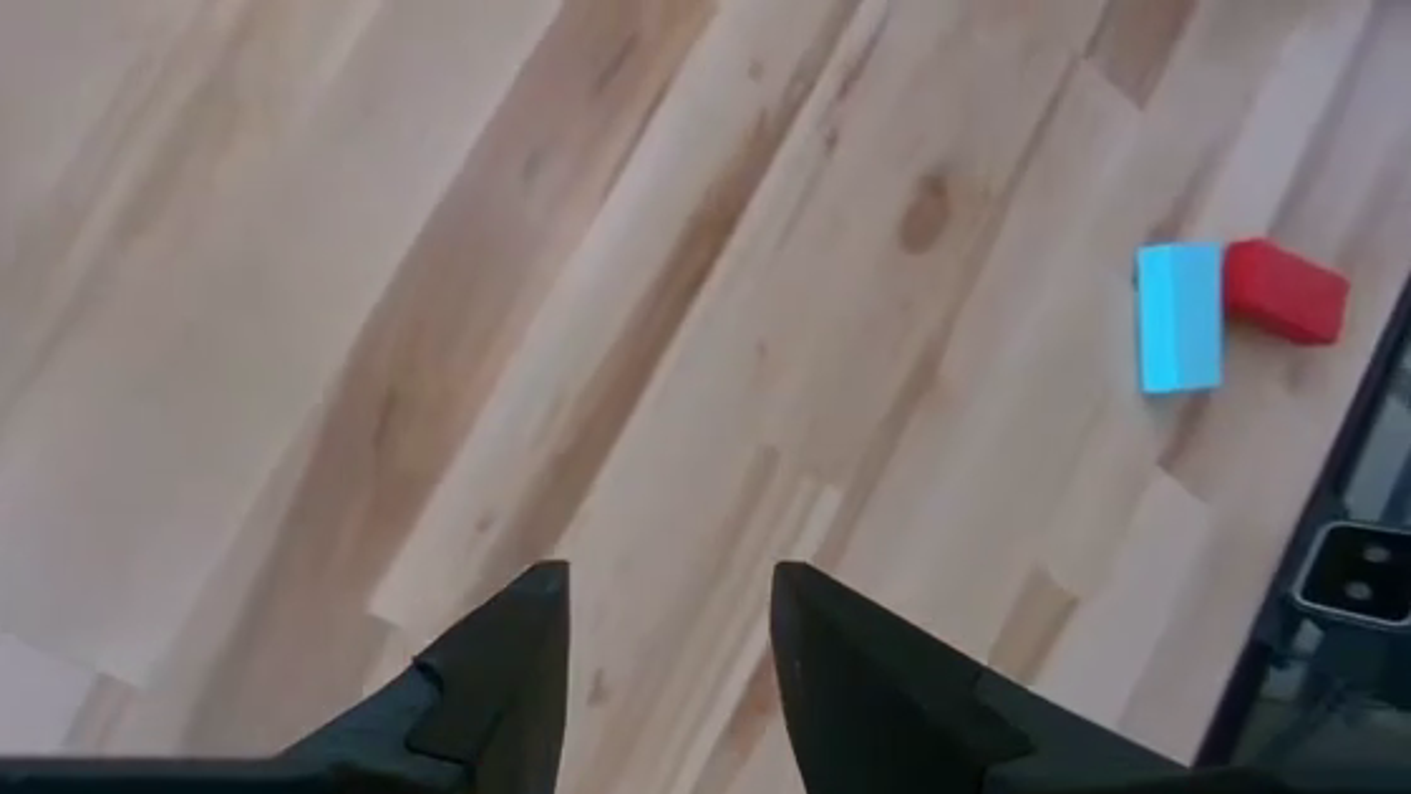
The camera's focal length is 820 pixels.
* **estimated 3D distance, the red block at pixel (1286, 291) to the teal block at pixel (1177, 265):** 6 cm
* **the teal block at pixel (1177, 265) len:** 6 cm
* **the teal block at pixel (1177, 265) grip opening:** 4 cm
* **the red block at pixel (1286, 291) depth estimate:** 34 cm
